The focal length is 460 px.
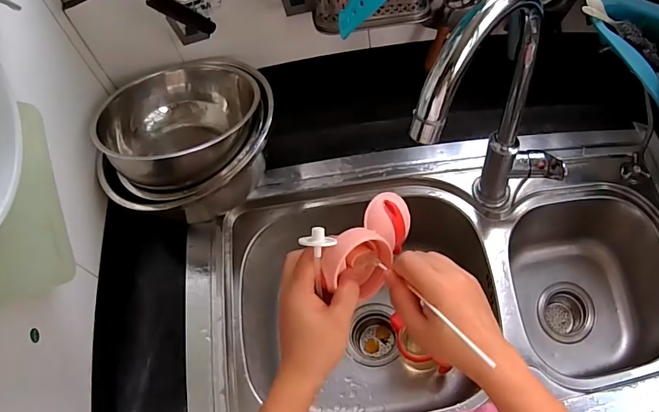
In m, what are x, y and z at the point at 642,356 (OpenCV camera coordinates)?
(0.523, 0.232, 0.610)

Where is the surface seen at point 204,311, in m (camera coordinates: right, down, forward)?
(-0.174, 0.142, 0.609)

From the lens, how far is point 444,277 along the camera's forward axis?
0.36m

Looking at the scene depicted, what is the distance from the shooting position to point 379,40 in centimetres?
72.1

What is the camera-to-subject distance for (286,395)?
0.35 metres

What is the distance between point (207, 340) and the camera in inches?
23.04

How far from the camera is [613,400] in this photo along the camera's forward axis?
1.549 ft

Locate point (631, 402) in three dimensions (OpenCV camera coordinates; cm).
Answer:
(39.5, 24.1, 46.5)

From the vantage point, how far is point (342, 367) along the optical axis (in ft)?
2.39

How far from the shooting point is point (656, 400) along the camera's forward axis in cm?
45.8

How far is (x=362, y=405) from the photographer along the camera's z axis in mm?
691

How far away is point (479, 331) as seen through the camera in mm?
345
